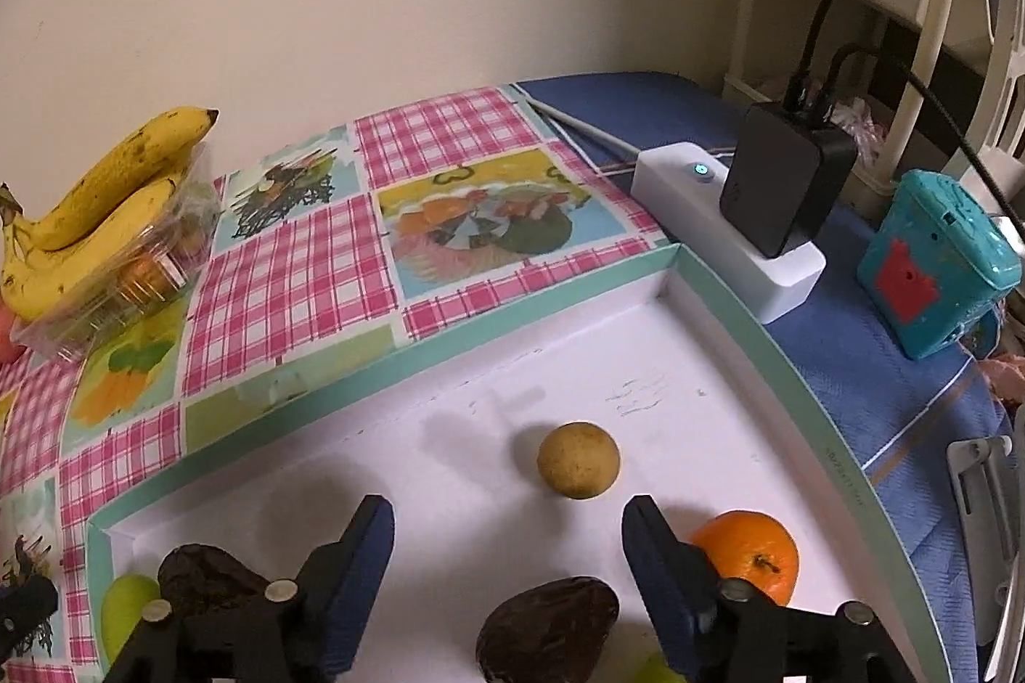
Once the image is turned upside down by a half-turn rotation, is the orange at pixel x=754, y=555 on the right or left of the round tan fruit at pixel x=577, y=459?
left
Which of the round tan fruit at pixel x=577, y=459 or the orange at pixel x=754, y=555 would a right-to-left scan of the image pass over first?
the orange
If this photo were turned upside down, which would then appear lower in it: the round tan fruit at pixel x=577, y=459 or the dark wrinkled fruit at pixel x=547, y=646?
the round tan fruit
If a waterline drawn on the image rose steadily from its bottom edge, which of the round tan fruit at pixel x=577, y=459 or the dark wrinkled fruit at pixel x=547, y=646 would it reach first?
the dark wrinkled fruit
